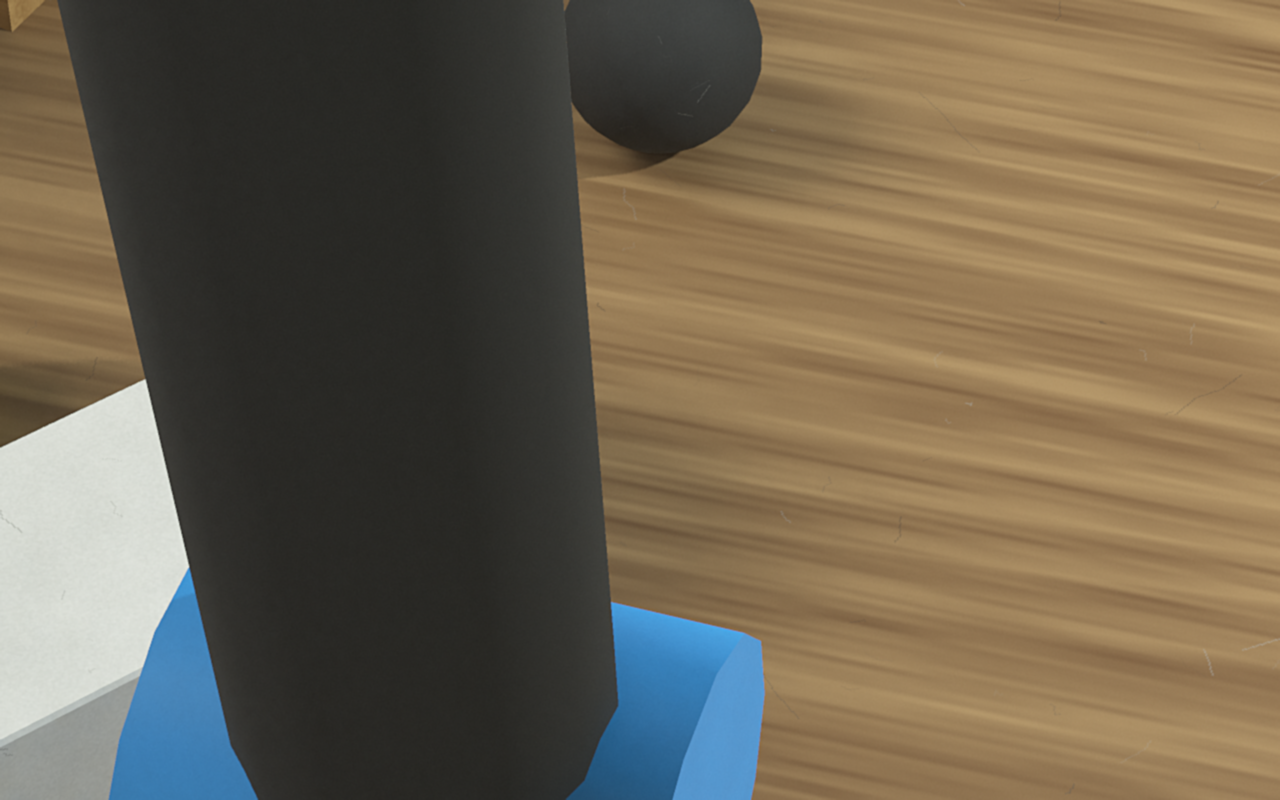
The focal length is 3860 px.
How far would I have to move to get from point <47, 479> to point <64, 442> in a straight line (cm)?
0.9 cm
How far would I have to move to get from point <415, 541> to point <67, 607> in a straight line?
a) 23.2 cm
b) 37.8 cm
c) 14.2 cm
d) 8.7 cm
a) 23.2 cm
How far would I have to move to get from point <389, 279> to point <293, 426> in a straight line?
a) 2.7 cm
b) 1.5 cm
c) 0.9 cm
a) 2.7 cm
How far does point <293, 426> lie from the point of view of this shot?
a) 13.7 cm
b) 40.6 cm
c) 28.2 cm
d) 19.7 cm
b) 40.6 cm
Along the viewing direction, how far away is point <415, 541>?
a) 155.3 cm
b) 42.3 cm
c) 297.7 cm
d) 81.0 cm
b) 42.3 cm
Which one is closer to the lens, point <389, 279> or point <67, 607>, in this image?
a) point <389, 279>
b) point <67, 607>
a) point <389, 279>
